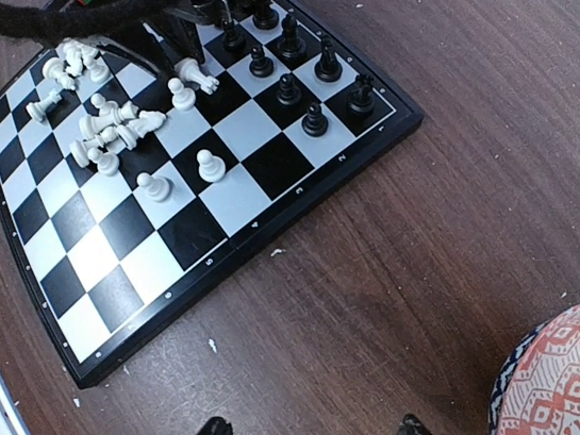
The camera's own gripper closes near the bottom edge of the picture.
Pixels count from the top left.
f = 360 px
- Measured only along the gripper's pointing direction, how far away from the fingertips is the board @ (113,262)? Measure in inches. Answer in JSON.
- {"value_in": 4.6}
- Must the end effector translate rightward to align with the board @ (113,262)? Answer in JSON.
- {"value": false}
